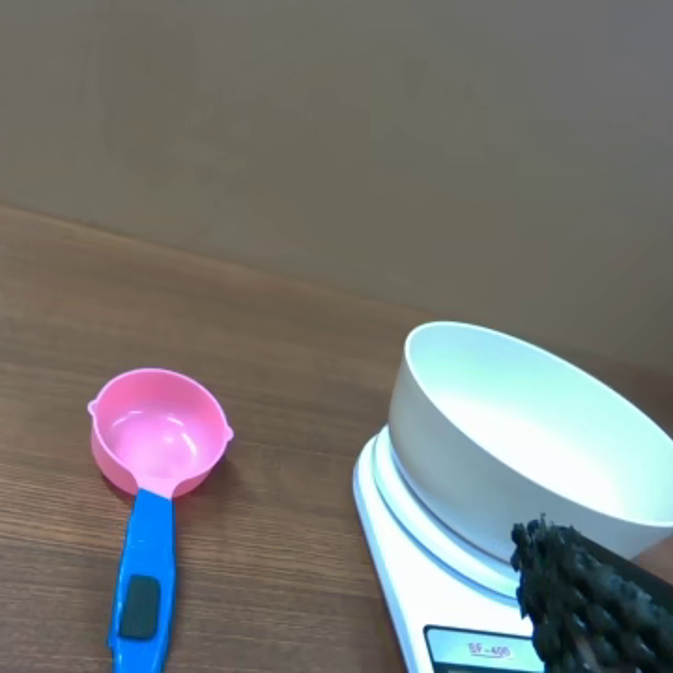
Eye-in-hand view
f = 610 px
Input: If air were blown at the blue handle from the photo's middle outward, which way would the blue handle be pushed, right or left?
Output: Left.
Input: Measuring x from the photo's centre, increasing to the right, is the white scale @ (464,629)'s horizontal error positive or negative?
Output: Positive.
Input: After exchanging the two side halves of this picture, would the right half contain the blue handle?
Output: Yes.
